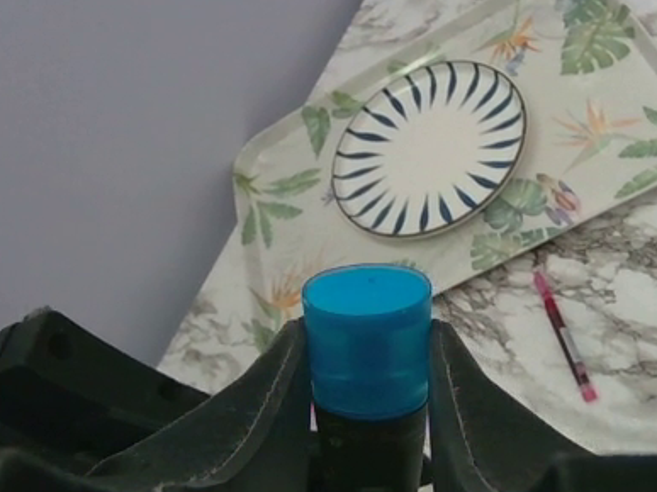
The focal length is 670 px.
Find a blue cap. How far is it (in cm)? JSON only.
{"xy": [367, 313], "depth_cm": 13.0}
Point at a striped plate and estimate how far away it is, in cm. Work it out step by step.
Position in the image: (432, 148)
Opposite edges: (344, 214), (514, 87)
Size in the image = √((514 - 344)² + (214 - 87)²) = 212 px
Physical size ≈ 20.3 cm
Distance = focal length × physical size / size in the image = 670 × 20.3 / 212 = 64.2 cm
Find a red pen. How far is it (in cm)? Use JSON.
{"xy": [559, 326], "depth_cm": 51.7}
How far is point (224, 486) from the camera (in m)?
0.07
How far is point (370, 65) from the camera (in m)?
0.74
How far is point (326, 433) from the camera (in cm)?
15.5
